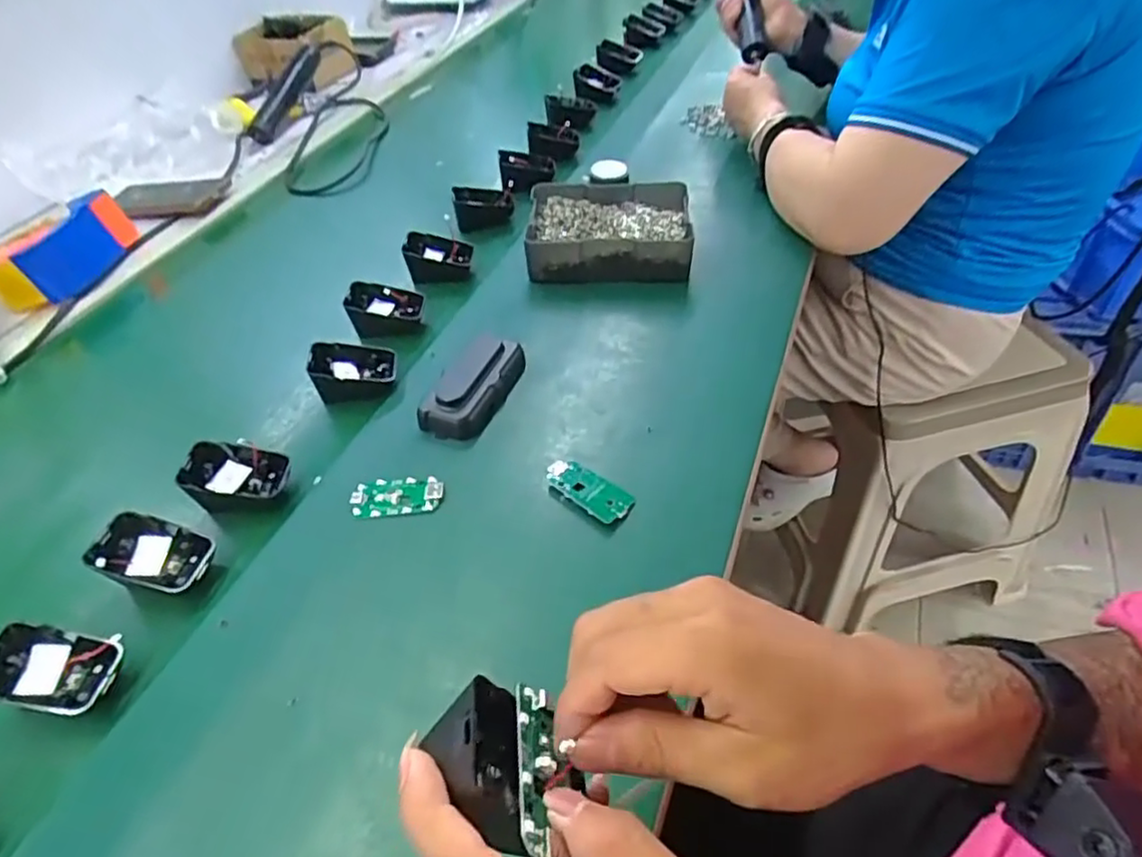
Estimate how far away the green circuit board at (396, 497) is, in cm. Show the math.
Edges: (349, 501), (444, 492)
Actual size ≈ 6.8 cm
Apparent size = √((444 - 349)² + (501 - 492)²) = 95 px
Focal length ≈ 660 px
Distance from the camera = focal length × actual size / apparent size = 660 × 6.8 / 95 = 47.2 cm
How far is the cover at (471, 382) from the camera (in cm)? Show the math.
Edges: (507, 339), (438, 438)
Actual size ≈ 9.8 cm
Apparent size = √((507 - 438)² + (438 - 339)²) = 121 px
Distance from the camera = focal length × actual size / apparent size = 660 × 9.8 / 121 = 53.5 cm
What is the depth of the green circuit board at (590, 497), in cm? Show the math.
Edges: (548, 465), (627, 515)
Actual size ≈ 6.5 cm
Apparent size = √((627 - 548)² + (515 - 465)²) = 93 px
Distance from the camera = focal length × actual size / apparent size = 660 × 6.5 / 93 = 46.1 cm
